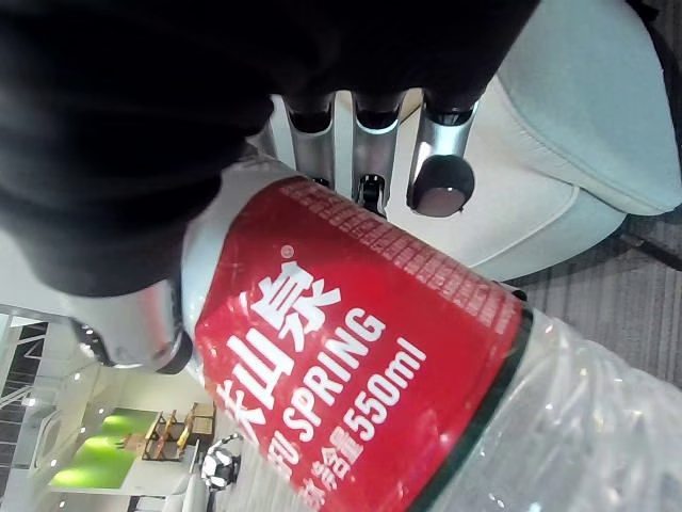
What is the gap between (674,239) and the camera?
1.804 ft

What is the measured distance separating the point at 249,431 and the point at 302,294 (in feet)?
0.11

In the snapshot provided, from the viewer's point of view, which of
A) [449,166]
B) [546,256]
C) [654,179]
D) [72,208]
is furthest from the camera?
[546,256]

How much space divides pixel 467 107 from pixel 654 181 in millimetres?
539

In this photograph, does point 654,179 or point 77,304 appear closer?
point 77,304

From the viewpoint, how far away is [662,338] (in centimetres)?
54.2

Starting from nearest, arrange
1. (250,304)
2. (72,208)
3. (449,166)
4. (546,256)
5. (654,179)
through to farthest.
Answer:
(72,208), (250,304), (449,166), (654,179), (546,256)

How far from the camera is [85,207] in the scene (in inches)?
1.80

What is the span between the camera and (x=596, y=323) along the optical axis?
64.9 centimetres

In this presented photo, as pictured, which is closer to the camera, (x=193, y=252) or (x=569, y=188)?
(x=193, y=252)

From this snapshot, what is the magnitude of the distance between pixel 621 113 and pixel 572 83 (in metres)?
0.09

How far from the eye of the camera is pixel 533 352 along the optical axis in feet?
0.21

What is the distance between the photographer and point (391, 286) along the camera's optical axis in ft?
0.22

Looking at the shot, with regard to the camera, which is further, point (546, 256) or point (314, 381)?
point (546, 256)

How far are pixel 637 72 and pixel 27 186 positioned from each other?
734 millimetres

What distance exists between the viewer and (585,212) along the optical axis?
47.3cm

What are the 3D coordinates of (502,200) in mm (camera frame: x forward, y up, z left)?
(480, 101, -253)

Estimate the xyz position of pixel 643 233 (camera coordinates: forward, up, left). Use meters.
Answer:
(0.549, 0.059, -0.536)

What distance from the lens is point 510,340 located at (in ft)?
0.21

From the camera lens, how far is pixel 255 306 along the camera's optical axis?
0.07 metres

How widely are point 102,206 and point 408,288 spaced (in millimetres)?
55

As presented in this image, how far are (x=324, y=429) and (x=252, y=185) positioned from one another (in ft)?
0.19

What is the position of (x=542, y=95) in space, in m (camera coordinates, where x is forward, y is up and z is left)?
(0.393, 0.211, -0.258)
